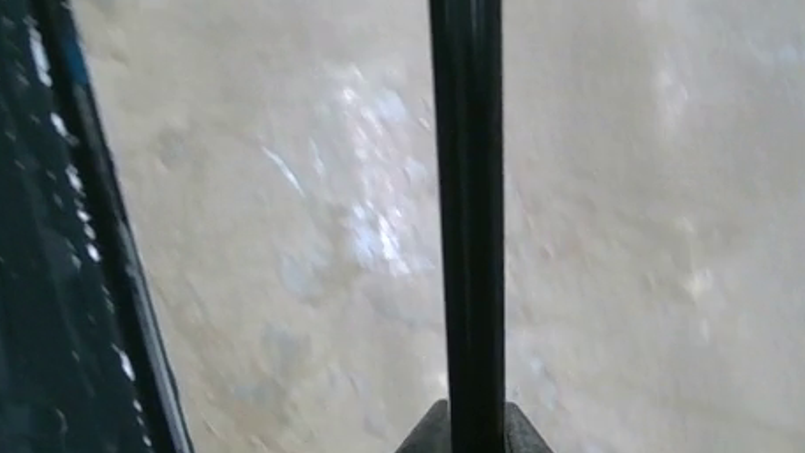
- the thin black shaft @ x=471, y=263 separation from fingertips (cm): 6.0
